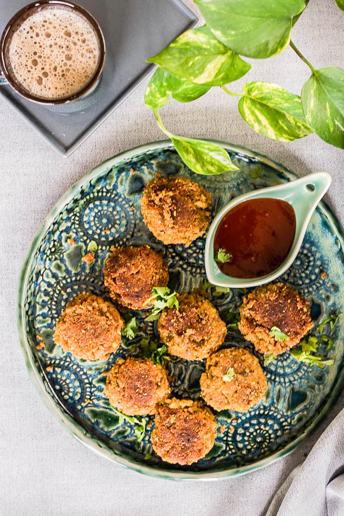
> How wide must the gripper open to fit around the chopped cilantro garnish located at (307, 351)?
Best guess: 2.1 cm.
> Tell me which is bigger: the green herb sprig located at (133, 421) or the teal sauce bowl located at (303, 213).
The teal sauce bowl, by longest dimension.
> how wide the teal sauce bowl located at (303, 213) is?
Looks like 6.1 cm.
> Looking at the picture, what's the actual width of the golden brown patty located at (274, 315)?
I'd say 5.8 cm.
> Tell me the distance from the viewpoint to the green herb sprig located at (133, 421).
Maybe 55.7 cm.
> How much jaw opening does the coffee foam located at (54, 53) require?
Maybe 6.7 cm.
